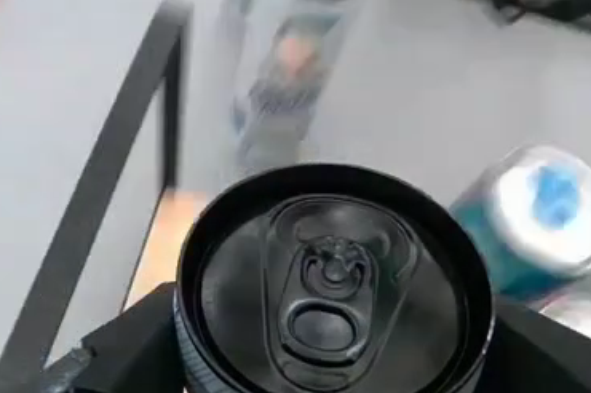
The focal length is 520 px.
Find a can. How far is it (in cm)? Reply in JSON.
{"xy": [336, 301], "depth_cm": 8.7}
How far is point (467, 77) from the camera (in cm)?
46.9
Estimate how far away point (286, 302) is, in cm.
8.6
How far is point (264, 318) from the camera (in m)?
0.084
